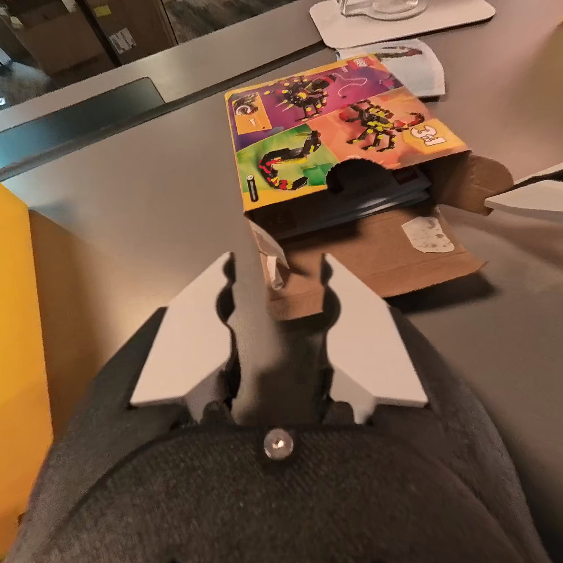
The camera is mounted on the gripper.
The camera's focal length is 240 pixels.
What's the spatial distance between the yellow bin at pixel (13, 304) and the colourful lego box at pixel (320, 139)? From the yellow bin at pixel (13, 304) to the colourful lego box at pixel (320, 139) it is 0.246 m.
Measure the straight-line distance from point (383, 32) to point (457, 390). From point (383, 32) to point (457, 390) it is 0.459 m.
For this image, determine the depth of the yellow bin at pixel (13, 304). In camera coordinates, the yellow bin at pixel (13, 304) has a depth of 0.169 m.
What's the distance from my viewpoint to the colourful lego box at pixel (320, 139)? From where the picture was taken, the colourful lego box at pixel (320, 139) is about 0.171 m away.
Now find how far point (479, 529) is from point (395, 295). In the real scene, point (395, 295) and point (479, 529) are separated by 0.139 m, point to point.
